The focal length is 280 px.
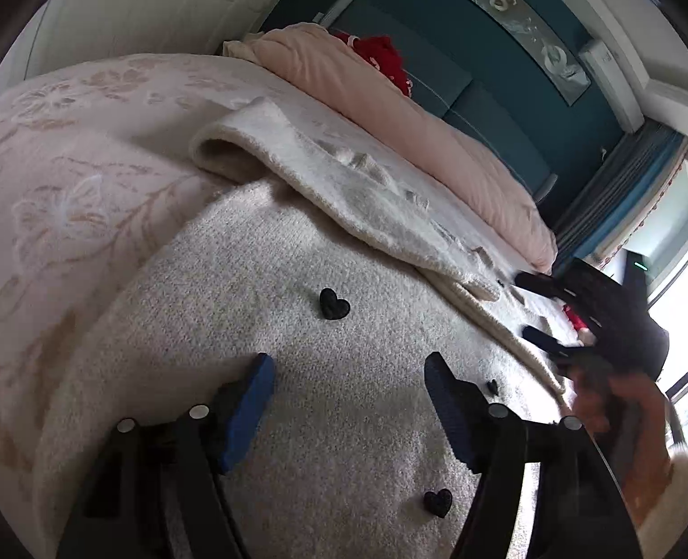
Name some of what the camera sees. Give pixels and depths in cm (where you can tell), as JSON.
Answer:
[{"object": "pale patterned bedspread", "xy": [80, 172]}, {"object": "rolled pink duvet", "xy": [394, 105], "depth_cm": 69.6}, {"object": "cream knit sweater", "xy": [259, 271], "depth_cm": 13.7}]

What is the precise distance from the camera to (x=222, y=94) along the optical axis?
29.4 cm

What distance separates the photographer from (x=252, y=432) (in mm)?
76

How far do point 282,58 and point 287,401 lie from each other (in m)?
0.852

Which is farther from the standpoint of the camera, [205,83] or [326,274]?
[205,83]

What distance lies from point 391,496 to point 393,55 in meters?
1.397

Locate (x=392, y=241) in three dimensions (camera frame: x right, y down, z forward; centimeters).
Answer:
(3.7, -2.9, 20.8)

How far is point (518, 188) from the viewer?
3.968 feet

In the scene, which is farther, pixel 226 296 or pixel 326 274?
pixel 326 274

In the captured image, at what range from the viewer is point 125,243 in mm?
101

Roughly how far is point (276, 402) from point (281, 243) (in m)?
0.091

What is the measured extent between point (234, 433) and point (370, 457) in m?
0.069

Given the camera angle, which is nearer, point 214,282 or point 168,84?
point 214,282

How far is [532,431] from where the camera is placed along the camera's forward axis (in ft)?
0.203

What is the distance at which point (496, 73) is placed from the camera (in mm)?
1194

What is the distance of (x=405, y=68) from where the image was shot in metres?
1.236

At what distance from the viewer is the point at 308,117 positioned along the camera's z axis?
441 millimetres

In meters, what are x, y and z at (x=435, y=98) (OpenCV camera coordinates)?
(0.538, -1.085, 1.335)
